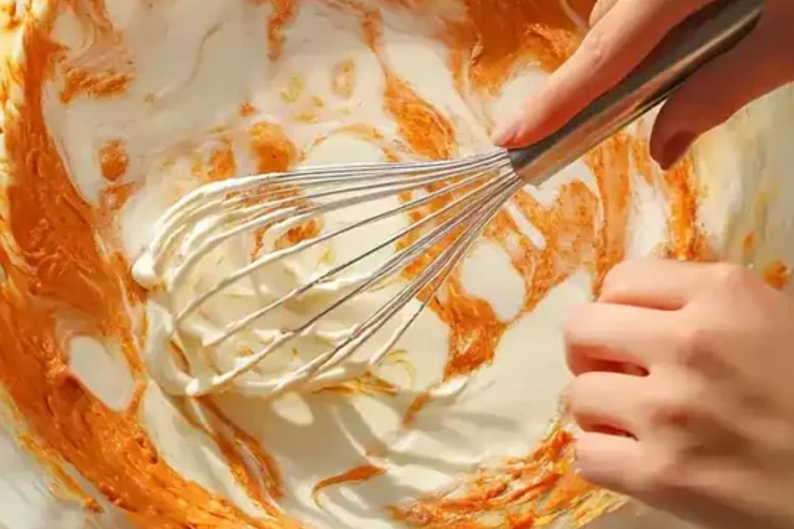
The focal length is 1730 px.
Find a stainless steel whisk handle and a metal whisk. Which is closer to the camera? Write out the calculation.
Stainless steel whisk handle: pixel (643, 85), depth: about 50.0 cm
Metal whisk: pixel (380, 230), depth: about 60.9 cm
Depths: 50.0 < 60.9
Answer: stainless steel whisk handle
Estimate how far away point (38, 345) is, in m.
0.585
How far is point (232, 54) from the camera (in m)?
0.628
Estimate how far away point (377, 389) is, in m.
0.595
